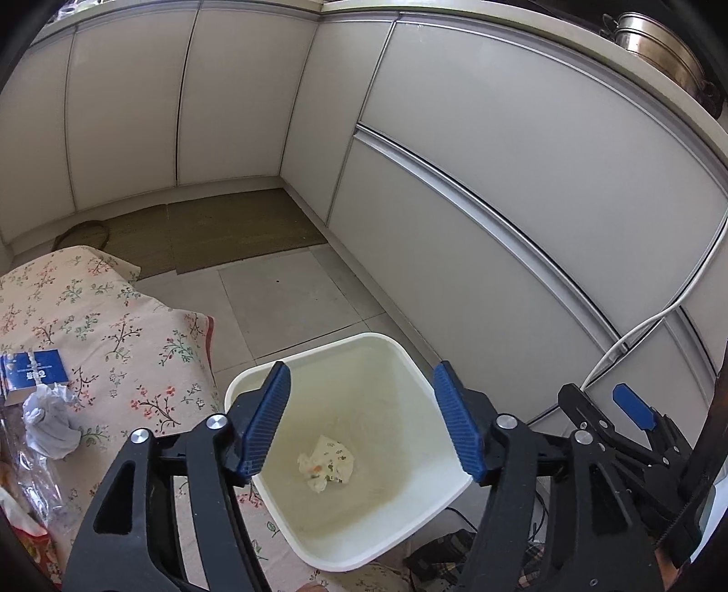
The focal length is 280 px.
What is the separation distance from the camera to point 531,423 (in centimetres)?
42.7

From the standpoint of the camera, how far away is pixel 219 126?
2.296 feet

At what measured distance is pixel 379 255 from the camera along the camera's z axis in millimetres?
665

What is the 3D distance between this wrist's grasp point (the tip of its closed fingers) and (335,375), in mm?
246

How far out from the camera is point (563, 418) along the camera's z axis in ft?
1.22

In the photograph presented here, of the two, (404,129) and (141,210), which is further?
(141,210)

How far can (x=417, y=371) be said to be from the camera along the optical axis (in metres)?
0.33

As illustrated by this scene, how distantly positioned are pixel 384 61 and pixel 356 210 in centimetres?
39.2

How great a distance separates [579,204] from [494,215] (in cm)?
14.7

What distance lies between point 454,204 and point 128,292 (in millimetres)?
535

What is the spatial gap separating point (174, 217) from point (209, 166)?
213 millimetres

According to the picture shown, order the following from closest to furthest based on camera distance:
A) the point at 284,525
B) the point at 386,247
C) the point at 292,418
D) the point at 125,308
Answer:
the point at 284,525 → the point at 125,308 → the point at 292,418 → the point at 386,247

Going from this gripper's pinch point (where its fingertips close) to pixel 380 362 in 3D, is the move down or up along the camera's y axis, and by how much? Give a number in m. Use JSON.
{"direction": "down", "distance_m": 0.051}

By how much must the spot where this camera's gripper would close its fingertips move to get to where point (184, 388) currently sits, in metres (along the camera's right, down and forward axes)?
(-0.178, 0.055, 0.099)

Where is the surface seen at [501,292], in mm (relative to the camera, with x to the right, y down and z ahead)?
(234, -9, 437)

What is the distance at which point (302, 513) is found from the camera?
1.156 feet

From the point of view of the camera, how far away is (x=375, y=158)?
0.59 m

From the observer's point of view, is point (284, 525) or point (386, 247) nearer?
point (284, 525)

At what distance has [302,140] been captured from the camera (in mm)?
808

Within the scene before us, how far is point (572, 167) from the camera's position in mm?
287

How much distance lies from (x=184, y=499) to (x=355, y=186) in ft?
2.29

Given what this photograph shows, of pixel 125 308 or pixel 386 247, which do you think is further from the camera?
pixel 386 247

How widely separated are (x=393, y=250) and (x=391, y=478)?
46.7cm

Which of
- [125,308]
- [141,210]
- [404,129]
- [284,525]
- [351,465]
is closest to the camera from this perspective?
[284,525]

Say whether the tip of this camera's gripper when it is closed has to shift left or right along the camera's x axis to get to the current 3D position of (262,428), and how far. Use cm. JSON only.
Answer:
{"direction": "left", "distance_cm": 3.2}

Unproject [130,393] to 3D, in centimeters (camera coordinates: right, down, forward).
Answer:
(-23.5, 9.6, 19.8)

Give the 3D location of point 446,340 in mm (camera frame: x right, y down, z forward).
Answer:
(172, 89, 566)
